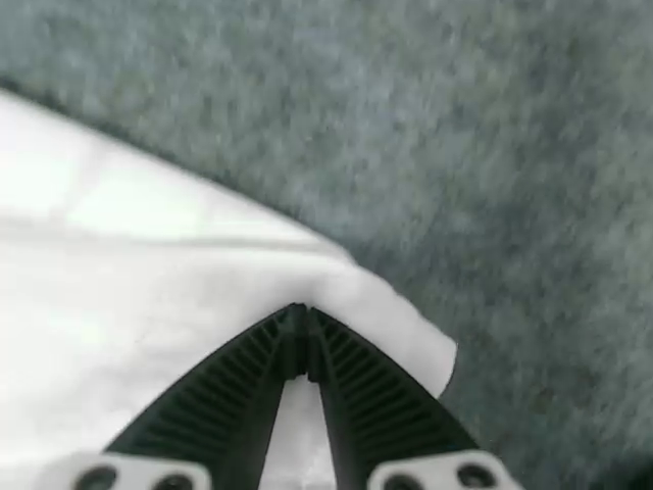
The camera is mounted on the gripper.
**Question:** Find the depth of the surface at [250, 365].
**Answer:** approximately 10.3 centimeters

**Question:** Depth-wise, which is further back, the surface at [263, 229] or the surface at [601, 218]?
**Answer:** the surface at [601, 218]

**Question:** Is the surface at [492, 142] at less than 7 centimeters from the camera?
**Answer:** no

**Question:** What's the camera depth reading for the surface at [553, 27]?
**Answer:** approximately 12.3 centimeters

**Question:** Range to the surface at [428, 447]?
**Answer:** approximately 8.2 centimeters

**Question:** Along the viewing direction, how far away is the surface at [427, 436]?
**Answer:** approximately 8.5 centimeters

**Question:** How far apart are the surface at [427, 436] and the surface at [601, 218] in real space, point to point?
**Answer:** approximately 8.9 centimeters

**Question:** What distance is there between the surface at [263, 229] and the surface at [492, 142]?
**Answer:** approximately 6.6 centimeters

